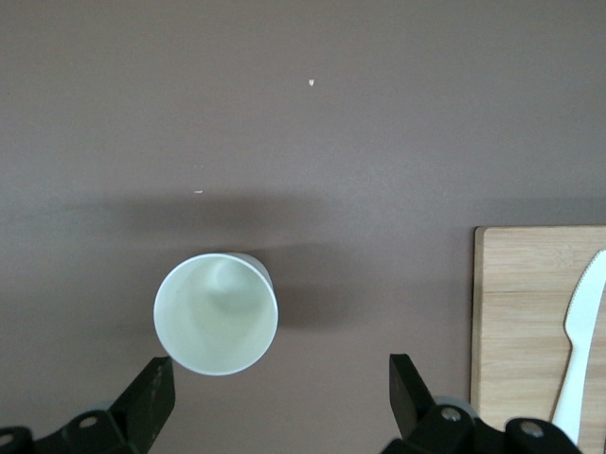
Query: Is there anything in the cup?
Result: No, the cup looks empty.
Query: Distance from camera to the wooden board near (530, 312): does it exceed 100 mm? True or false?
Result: True.
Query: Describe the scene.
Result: A white cup sits on a plain grey-brown surface, with a light wooden board at the right edge. A pale plastic knife lies on the board, and two black gripper fingers show along the bottom.
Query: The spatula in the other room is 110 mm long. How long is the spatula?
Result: The spatula is 110 mm long.
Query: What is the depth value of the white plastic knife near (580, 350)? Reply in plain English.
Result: Approximately 292 mm.
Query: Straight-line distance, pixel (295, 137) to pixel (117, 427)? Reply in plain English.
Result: Straight line: 235 mm.
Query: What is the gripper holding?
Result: Nothing
